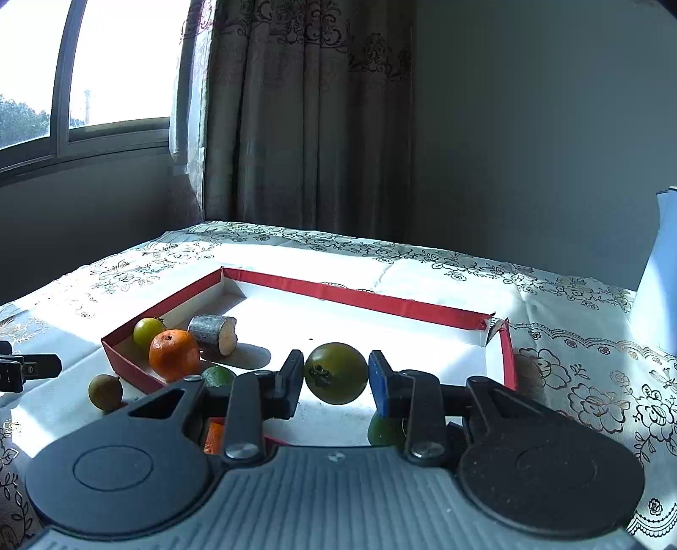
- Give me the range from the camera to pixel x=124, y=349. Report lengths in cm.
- Roughly 23.6 cm
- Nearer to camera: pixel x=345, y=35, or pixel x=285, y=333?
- Pixel x=285, y=333
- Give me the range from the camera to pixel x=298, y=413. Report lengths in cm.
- Roughly 21.4 cm
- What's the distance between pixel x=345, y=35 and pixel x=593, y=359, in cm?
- Roughly 104.2 cm
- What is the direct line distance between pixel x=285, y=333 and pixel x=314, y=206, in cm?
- Roughly 71.3 cm
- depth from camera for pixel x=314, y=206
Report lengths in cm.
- Roughly 96.1 cm
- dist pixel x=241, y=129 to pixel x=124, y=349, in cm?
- Roughly 67.3 cm
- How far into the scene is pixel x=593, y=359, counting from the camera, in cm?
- Roughly 26.2 cm
